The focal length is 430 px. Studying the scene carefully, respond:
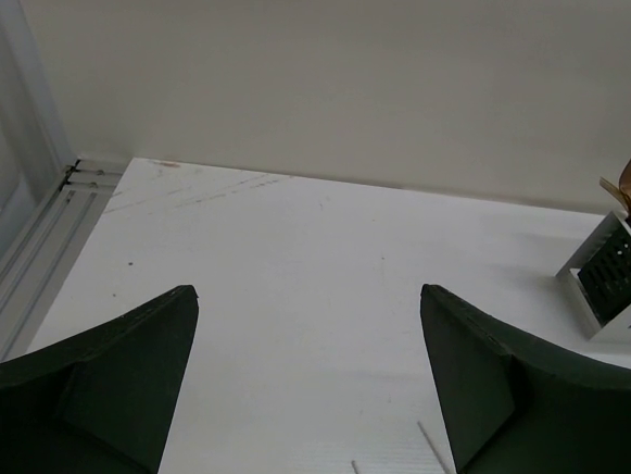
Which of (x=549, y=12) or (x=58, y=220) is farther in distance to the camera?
(x=58, y=220)

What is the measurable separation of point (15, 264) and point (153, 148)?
0.241 meters

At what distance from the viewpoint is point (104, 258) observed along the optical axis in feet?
1.678

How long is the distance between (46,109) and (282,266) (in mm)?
440

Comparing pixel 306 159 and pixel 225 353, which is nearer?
pixel 225 353

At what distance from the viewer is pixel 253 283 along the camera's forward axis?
1.688 ft

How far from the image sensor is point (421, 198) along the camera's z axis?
0.678m

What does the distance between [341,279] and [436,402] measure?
0.596 feet

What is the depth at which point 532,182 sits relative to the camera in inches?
26.95

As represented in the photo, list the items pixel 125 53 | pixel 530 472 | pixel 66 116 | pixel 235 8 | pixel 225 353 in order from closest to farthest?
pixel 530 472 → pixel 225 353 → pixel 235 8 → pixel 125 53 → pixel 66 116

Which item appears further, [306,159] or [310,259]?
[306,159]

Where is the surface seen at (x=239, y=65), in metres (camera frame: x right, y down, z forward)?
(-0.098, -0.220, 0.552)

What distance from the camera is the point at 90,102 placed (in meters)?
0.589

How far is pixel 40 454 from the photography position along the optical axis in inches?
2.66

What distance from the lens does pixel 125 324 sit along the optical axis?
0.103 m

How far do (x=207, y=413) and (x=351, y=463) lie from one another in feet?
0.465

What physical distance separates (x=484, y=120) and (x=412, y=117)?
0.105 metres

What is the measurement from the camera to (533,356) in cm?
8.0

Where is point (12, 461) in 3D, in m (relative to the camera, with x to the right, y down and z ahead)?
(-0.045, 0.034, 0.063)

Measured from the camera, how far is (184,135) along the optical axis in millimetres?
625

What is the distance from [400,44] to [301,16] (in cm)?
12.6

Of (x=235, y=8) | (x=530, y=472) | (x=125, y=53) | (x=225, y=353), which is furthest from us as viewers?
(x=125, y=53)

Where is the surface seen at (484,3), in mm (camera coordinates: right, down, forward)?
(200, -274, 499)
